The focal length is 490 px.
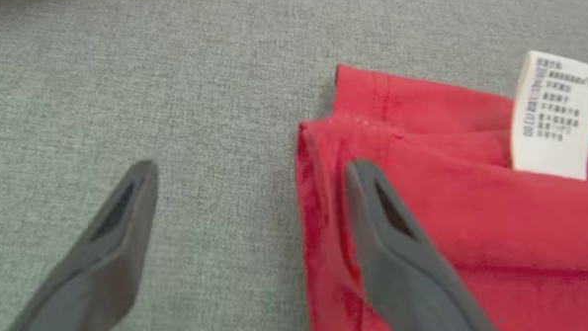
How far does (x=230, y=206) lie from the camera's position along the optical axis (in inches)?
5.56

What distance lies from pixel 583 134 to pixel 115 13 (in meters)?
0.16

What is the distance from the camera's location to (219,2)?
0.19 meters

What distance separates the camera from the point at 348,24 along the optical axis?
196mm

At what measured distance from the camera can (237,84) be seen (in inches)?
6.55

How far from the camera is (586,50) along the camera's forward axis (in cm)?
21.4

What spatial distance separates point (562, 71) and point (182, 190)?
10.9cm

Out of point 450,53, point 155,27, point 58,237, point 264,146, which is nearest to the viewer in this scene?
point 58,237

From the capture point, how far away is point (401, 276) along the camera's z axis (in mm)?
80

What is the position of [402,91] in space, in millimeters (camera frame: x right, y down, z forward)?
(37, -26, 172)

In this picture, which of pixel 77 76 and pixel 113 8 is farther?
pixel 113 8

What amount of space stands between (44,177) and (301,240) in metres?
0.08

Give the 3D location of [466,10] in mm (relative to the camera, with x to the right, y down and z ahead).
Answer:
(75, -68, 216)

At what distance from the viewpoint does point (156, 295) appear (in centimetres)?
12.5

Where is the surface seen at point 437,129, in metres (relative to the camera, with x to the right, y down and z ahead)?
(0.047, -0.012, 0.168)

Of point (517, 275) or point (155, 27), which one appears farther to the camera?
point (155, 27)

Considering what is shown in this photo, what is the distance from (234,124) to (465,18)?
0.395 ft

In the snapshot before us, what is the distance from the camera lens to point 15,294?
0.12 metres

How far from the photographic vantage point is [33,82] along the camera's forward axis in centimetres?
15.1

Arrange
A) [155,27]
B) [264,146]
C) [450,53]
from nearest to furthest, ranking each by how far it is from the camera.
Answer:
[264,146]
[155,27]
[450,53]

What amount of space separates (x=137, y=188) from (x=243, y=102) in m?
0.08

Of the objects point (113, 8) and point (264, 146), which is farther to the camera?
point (113, 8)

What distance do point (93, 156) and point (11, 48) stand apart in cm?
5.6
